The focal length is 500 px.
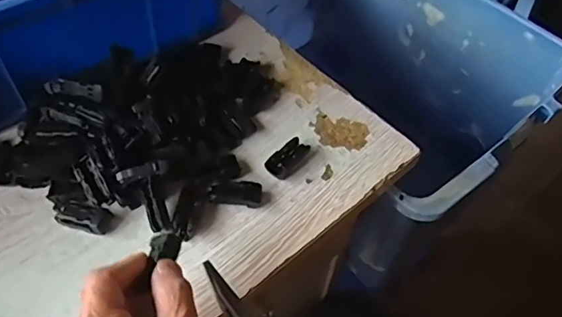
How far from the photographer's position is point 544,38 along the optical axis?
68.4cm

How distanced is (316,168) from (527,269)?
3.232 ft

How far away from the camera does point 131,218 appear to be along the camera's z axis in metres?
0.445

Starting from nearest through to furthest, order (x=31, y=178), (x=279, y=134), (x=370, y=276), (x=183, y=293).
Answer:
(x=183, y=293)
(x=31, y=178)
(x=279, y=134)
(x=370, y=276)

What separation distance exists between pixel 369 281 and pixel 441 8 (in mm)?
437

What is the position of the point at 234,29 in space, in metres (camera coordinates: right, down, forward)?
(-0.054, -0.150, 0.588)

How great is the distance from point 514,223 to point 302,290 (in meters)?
0.735

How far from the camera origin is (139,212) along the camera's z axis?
0.448 m

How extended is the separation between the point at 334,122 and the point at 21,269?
31.1 cm

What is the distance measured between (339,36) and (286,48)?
1.459 ft

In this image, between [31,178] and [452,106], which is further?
[452,106]

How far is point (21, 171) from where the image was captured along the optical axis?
1.444 ft

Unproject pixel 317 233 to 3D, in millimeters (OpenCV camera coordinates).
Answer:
(32, 65, 441)

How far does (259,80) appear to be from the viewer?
0.530 metres

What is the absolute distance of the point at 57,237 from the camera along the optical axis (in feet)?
1.409

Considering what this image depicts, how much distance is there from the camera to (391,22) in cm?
88.1

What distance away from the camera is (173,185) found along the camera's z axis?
447 millimetres

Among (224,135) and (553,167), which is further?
(553,167)

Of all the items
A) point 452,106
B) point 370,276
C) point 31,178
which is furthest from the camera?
point 452,106

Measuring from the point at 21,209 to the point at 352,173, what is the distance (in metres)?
0.299

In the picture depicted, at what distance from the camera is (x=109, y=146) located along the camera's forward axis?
0.429 m

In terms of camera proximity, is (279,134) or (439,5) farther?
(439,5)

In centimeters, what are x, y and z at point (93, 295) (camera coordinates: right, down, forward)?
(-11.0, 8.0, 29.7)
